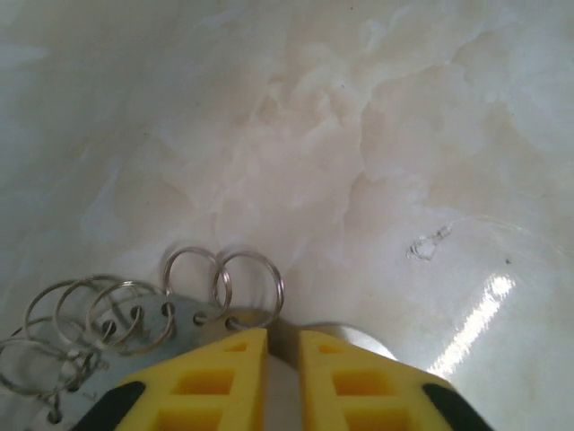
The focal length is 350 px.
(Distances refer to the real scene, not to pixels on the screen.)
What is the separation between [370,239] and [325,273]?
0.018 m

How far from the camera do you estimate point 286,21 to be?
122 millimetres

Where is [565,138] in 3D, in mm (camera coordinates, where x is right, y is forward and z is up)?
(96, 117, 27)

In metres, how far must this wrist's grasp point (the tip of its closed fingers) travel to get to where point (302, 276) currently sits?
0.024

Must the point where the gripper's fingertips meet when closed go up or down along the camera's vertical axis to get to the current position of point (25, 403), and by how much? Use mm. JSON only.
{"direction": "down", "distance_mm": 21}

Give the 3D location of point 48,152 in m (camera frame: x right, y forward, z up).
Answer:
(-0.076, 0.115, 0.022)

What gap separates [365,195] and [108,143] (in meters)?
0.086

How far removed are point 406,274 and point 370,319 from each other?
0.059ft

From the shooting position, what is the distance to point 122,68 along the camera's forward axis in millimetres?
119

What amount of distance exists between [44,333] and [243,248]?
0.217 feet

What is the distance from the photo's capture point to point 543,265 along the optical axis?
4.38 inches

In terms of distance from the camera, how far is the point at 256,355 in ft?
0.248

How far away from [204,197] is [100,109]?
0.155 feet

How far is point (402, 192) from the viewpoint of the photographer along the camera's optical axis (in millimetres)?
114

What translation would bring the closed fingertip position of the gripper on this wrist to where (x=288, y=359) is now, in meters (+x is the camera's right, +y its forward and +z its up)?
(0.001, 0.013, -0.008)

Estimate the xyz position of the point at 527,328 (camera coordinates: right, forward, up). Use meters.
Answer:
(0.077, 0.108, -0.034)

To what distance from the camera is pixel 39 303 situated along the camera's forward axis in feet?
0.354

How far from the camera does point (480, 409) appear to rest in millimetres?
105

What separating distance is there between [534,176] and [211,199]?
106 mm

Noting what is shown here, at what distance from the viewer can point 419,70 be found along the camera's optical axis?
12.0 cm

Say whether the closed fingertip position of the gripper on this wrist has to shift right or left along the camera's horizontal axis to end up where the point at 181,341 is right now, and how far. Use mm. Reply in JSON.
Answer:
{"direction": "left", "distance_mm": 31}

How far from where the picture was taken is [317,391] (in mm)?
62
